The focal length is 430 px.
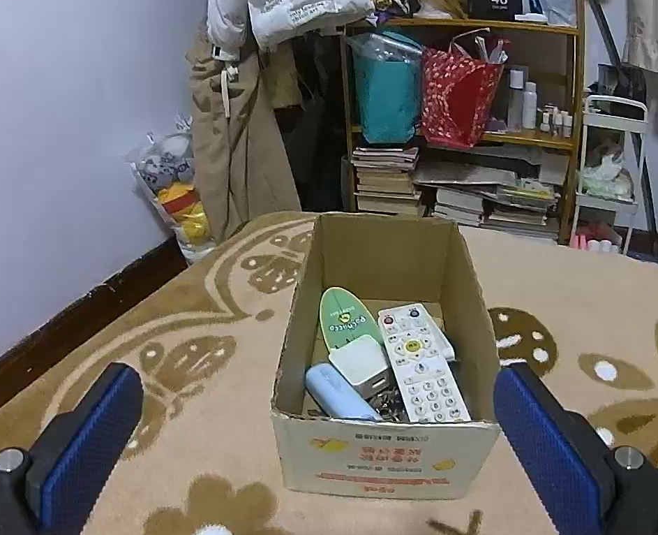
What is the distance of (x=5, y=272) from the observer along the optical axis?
0.917 meters

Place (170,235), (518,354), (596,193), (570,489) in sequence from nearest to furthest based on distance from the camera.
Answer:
(570,489), (518,354), (596,193), (170,235)

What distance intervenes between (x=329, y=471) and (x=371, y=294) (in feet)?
0.786

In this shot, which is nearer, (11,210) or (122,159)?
(11,210)

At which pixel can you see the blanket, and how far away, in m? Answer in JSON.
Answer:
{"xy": [639, 277], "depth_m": 0.487}

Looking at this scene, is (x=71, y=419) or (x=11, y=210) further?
(x=11, y=210)

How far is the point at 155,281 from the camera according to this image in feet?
4.540

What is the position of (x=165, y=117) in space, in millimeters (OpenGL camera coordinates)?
(-540, 489, -1288)

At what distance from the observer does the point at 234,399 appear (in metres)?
0.386

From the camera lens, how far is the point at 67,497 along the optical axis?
6.2 centimetres

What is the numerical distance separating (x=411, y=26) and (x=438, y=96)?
9.16 inches

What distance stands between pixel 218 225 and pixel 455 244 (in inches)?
39.27

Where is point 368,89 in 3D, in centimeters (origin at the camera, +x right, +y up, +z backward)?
(10.8, 47.9, -109.7)

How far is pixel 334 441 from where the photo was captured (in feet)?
0.811

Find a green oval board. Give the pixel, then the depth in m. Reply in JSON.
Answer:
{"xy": [342, 323], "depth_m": 0.437}

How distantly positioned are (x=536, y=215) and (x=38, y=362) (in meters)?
1.526

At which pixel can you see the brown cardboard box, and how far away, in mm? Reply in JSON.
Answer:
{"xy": [384, 448], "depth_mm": 247}

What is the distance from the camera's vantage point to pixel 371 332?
42.3cm

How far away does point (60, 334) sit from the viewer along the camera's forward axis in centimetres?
108.5

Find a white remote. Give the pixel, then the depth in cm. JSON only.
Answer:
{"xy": [421, 364], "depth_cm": 32.1}

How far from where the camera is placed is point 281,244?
655 millimetres
